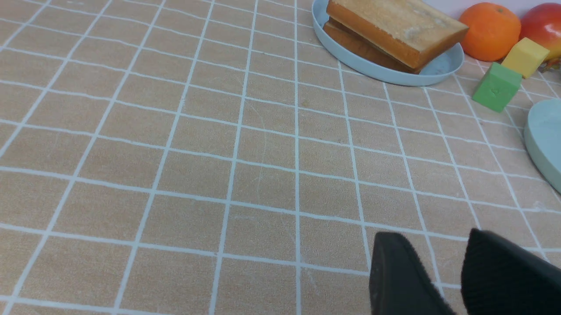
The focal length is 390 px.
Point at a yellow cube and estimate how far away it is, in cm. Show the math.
Position in the image: (527, 56)
Edges: (512, 48), (538, 66)
Apparent size = sqrt((538 - 512)**2 + (66 - 48)**2) = 32 px
True size ~ 3.9 cm
Depth = focal length * true size / apparent size = 390 * 3.9 / 32 = 47.5 cm
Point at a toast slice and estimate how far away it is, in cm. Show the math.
Position in the image: (349, 40)
Edges: (324, 25), (407, 72)
Apparent size = sqrt((407 - 324)**2 + (72 - 25)**2) = 95 px
True size ~ 10.7 cm
Depth = focal length * true size / apparent size = 390 * 10.7 / 95 = 43.9 cm
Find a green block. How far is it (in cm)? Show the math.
Position in the image: (497, 88)
Edges: (481, 79), (513, 95)
Apparent size = sqrt((513 - 481)**2 + (95 - 79)**2) = 36 px
True size ~ 3.7 cm
Depth = focal length * true size / apparent size = 390 * 3.7 / 36 = 40.1 cm
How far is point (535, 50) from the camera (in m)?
0.48
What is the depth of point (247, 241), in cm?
25.1
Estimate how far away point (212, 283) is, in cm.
22.5
